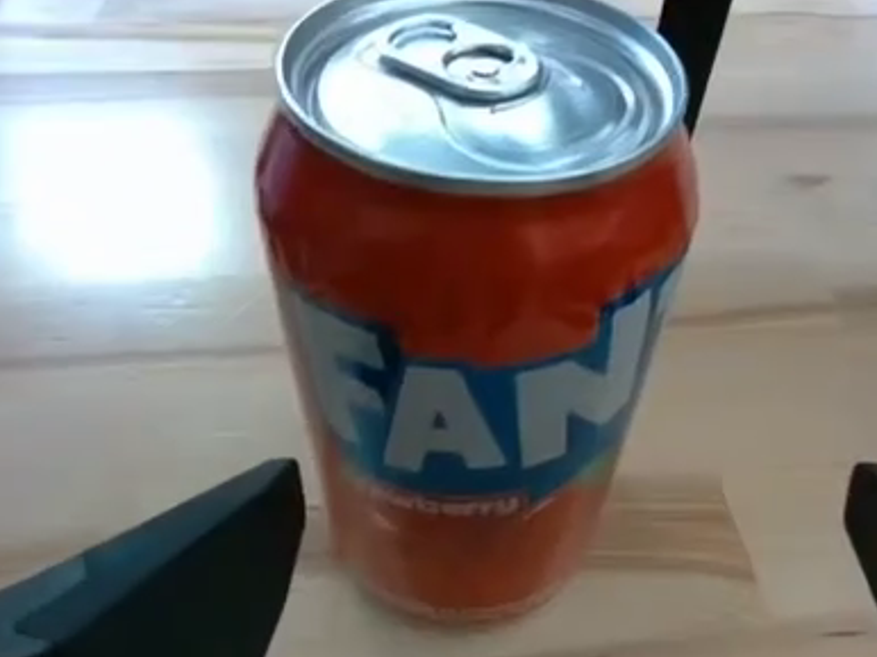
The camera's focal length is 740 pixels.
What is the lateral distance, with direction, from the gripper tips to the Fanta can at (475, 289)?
I'd say 0.015m left.

